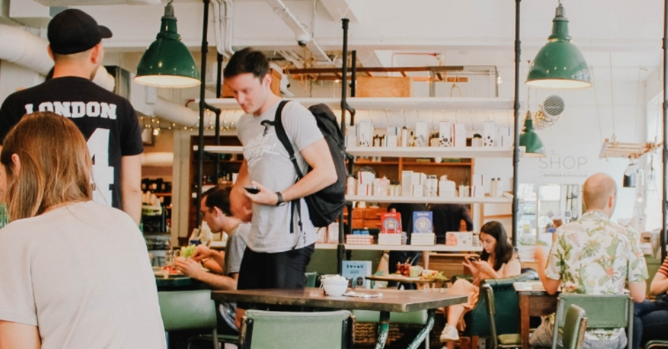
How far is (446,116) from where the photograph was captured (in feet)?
29.9

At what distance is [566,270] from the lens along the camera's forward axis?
4.41m

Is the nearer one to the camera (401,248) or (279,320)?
(279,320)

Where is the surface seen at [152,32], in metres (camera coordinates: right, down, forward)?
(-1.89, -1.47, 8.18)

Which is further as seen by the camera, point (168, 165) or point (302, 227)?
point (168, 165)

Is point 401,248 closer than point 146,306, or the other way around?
point 146,306

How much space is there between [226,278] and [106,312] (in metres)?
2.99

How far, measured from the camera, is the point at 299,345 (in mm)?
2785

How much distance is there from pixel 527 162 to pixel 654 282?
326 inches

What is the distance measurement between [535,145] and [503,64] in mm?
1523

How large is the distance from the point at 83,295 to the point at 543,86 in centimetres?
572

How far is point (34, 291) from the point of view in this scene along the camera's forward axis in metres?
1.60

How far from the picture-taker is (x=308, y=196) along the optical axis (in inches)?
131

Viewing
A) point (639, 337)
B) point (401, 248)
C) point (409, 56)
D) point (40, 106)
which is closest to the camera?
point (40, 106)

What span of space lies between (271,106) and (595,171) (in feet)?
35.6

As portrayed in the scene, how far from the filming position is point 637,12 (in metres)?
7.92

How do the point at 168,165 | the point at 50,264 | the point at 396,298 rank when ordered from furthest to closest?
the point at 168,165 → the point at 396,298 → the point at 50,264

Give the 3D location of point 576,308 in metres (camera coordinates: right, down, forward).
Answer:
(1.00, 0.55, 3.26)

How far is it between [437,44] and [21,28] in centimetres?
408

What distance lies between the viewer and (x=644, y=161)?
13280 millimetres

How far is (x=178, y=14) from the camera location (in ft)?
27.2

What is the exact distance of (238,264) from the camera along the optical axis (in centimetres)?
447

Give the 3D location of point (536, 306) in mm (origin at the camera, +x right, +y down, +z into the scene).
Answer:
(1169, 761, 4540)
